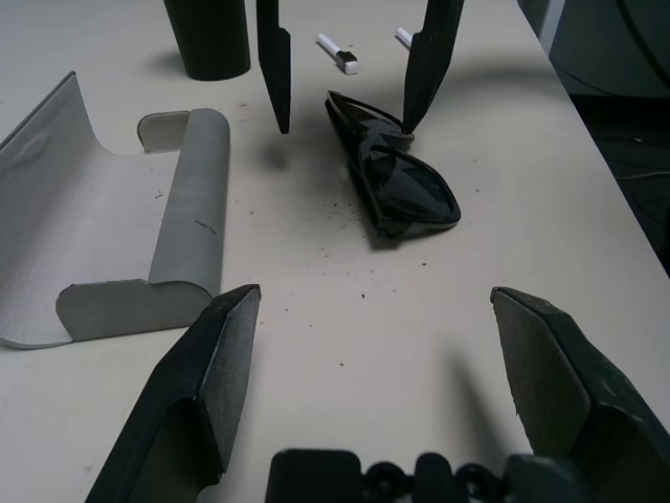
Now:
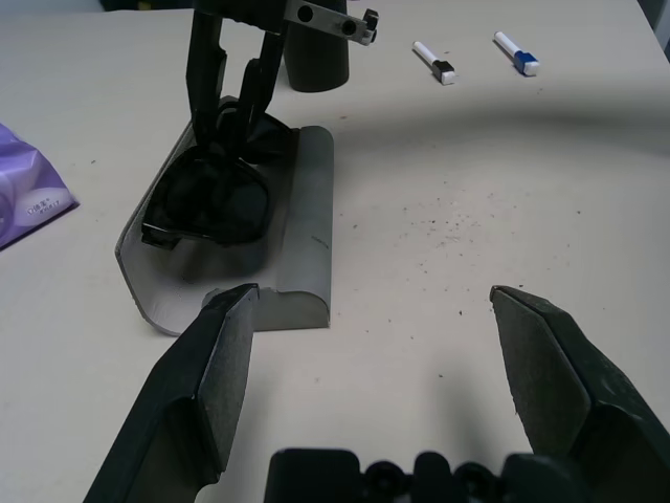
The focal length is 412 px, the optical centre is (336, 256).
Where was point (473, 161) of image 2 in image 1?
hidden
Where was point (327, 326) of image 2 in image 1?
hidden
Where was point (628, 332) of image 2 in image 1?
hidden
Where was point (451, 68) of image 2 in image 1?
[354, 58]
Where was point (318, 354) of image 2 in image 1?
hidden
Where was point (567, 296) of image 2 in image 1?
[471, 271]
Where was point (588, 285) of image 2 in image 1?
[491, 259]
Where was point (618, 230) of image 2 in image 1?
[515, 205]
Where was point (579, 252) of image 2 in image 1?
[480, 228]
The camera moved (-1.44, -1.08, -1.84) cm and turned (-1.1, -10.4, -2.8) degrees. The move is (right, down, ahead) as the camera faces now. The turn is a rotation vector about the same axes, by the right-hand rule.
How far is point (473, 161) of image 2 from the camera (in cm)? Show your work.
In image 1: hidden, so can't triangulate
Estimated depth ≈ 27.1 cm
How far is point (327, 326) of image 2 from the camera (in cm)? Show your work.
In image 1: hidden, so can't triangulate
Estimated depth ≈ 18.4 cm
